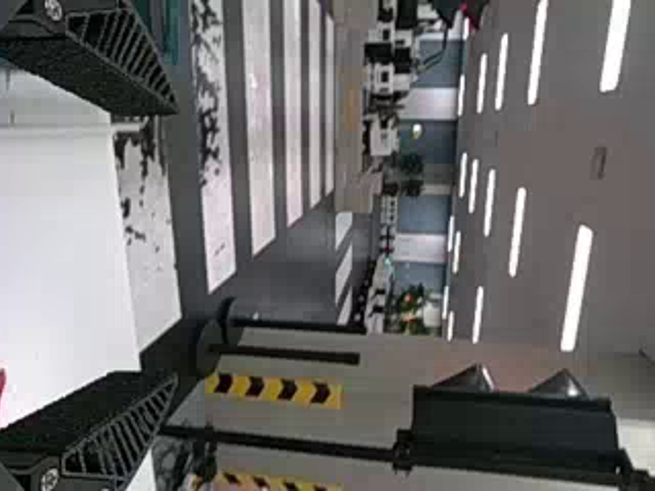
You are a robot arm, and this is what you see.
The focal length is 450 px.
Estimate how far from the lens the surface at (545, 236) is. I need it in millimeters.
4957mm
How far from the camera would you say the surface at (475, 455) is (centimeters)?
156.6cm
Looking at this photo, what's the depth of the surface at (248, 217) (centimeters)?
313.8cm
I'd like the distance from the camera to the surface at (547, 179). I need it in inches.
197.3in
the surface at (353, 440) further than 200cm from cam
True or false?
True
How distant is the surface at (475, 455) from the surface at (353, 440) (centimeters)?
103.9cm
